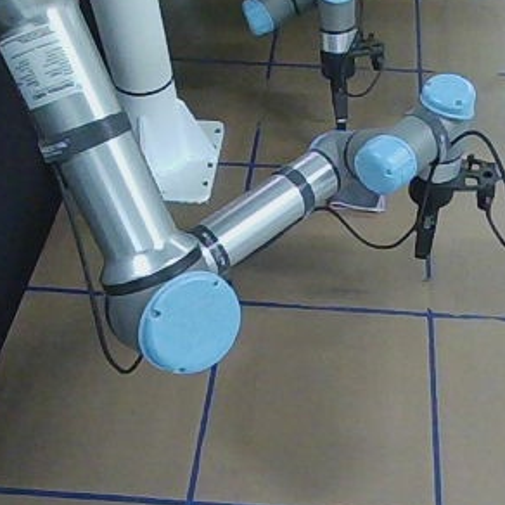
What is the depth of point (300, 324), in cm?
122.3
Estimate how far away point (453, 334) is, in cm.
121.3
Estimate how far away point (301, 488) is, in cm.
103.7
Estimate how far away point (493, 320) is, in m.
1.228
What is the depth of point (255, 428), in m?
1.099
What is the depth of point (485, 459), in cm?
106.5
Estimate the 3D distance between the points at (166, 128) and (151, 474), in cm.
73.0
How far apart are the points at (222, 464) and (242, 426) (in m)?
0.075
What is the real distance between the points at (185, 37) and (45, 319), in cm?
98.6
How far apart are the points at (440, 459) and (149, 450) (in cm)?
48.6
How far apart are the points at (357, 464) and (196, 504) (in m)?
0.269
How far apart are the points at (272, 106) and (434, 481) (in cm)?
103.1
